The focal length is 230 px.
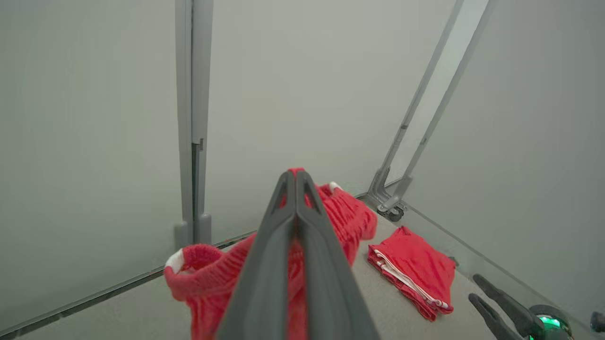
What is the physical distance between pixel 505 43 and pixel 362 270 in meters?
0.82

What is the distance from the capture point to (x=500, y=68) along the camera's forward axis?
0.72 meters

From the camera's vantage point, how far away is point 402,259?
1.700 feet

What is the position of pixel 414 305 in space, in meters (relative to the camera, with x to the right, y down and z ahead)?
(0.227, 0.288, 0.451)

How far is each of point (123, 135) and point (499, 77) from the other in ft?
3.37

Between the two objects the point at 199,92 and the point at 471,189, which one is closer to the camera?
the point at 199,92

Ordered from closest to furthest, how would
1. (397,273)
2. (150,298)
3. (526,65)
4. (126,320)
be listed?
(126,320)
(150,298)
(397,273)
(526,65)

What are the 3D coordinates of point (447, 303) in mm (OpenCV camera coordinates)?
(290, 280, 442)

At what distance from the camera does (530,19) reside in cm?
64.3

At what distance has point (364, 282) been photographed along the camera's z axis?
0.47 metres

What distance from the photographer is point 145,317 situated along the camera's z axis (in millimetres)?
338

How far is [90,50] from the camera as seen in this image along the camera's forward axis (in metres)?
0.28

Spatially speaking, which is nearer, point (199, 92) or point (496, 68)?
point (199, 92)

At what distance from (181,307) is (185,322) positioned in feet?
0.09

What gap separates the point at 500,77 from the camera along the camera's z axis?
2.383 feet

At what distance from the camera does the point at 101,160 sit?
353mm

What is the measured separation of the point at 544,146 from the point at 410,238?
21.52 inches

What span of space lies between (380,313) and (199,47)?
559 mm

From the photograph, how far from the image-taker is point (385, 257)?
498 mm

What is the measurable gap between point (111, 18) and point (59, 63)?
0.282 ft

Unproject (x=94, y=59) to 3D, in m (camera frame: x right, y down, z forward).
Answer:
(-0.269, -0.134, 0.289)

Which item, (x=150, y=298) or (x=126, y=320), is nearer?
(x=126, y=320)

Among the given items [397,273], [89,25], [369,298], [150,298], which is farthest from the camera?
[397,273]
